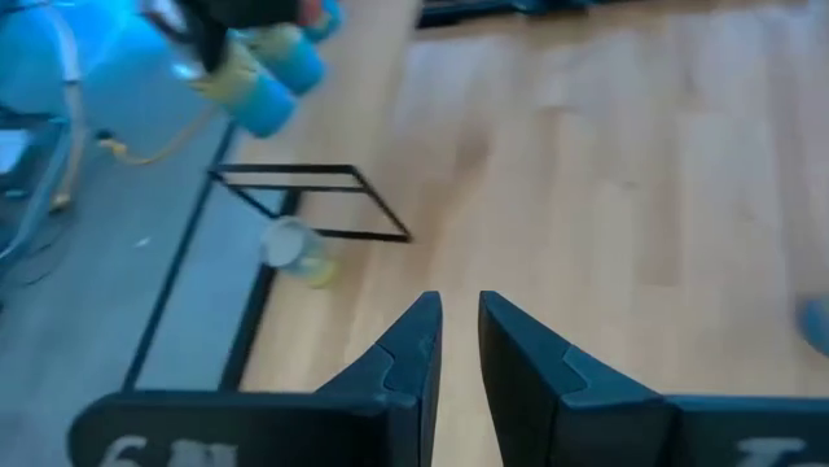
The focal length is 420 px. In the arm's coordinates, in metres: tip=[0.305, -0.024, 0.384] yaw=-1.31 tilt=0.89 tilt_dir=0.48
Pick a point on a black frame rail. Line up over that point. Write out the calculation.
Black frame rail: at (301, 169)
Spot straight below the gripper: (526, 432)
Gap right in the image: about -0.194 m
Gap up in the image: about 0.243 m
Image right, in the arm's axes = (cos(yaw), sin(yaw)) = (cos(-1.31), sin(-1.31)) = (0.258, -0.966)
Image up, in the arm's axes = (-sin(yaw), cos(yaw)) = (0.966, 0.258)
Move = gap right * image right + gap up * image up = -0.194 * (0.258, -0.966) + 0.243 * (0.966, 0.258) = (0.185, 0.250) m
New position = tip + move = (0.305, -0.024) + (0.185, 0.250) = (0.490, 0.226) m
Length of the move = sqrt(0.185^2 + 0.250^2) = 0.311 m
Lined up before the move (within 0.02 m)? 0.311 >= 0.02, so no
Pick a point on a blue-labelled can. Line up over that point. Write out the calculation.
Blue-labelled can: at (298, 254)
Spot straight below the gripper: (526, 432)
Gap right in the image: about -0.241 m
Gap up in the image: about 0.194 m
Image right, in the arm's axes = (cos(yaw), sin(yaw)) = (cos(-1.31), sin(-1.31)) = (0.258, -0.966)
Image up, in the arm's axes = (-sin(yaw), cos(yaw)) = (0.966, 0.258)
Move = gap right * image right + gap up * image up = -0.241 * (0.258, -0.966) + 0.194 * (0.966, 0.258) = (0.125, 0.283) m
New position = tip + move = (0.305, -0.024) + (0.125, 0.283) = (0.430, 0.259) m
Length of the move = sqrt(0.125^2 + 0.283^2) = 0.309 m
Lined up before the move (within 0.02 m)? 0.309 >= 0.02, so no
